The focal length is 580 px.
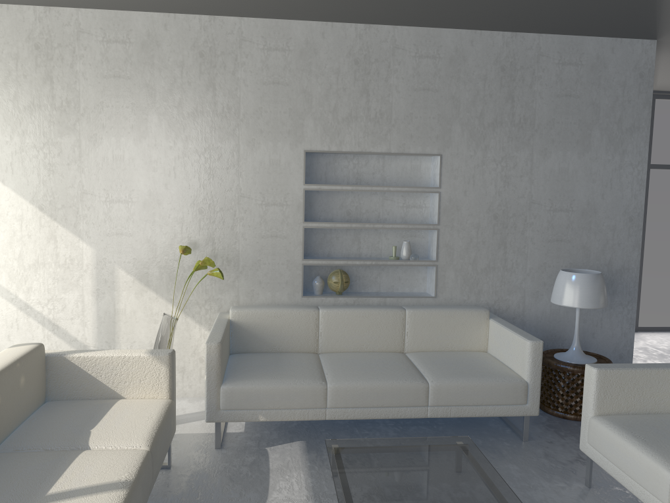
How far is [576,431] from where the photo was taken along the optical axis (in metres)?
3.52

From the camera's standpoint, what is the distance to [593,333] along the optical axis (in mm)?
4216

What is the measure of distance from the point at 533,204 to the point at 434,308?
1.04 meters

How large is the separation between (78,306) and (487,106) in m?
3.02

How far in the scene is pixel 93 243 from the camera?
12.4 ft

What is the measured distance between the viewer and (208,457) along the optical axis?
307 cm

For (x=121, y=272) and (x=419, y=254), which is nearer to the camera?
(x=121, y=272)

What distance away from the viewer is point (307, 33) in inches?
149

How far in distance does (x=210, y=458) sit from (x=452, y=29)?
3.05 m

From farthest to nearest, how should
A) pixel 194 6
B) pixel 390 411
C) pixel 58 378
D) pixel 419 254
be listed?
pixel 419 254, pixel 194 6, pixel 390 411, pixel 58 378

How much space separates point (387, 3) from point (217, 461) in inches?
107

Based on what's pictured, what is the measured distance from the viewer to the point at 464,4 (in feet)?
11.1

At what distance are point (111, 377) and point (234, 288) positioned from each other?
1.19m

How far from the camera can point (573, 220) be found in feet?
13.5

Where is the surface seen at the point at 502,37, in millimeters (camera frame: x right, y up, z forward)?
(1125, 1439, 3928)

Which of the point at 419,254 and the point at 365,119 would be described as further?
the point at 419,254

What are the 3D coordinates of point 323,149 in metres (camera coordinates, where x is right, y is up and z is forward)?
(-0.08, 0.68, 3.88)

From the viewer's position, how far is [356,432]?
135 inches

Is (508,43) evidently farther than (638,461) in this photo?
Yes

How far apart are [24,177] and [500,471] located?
10.8ft

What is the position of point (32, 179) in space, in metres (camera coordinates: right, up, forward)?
(-1.91, 0.45, 3.70)

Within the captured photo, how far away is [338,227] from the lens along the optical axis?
394 cm

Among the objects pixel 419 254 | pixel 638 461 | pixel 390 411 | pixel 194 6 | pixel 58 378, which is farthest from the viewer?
pixel 419 254
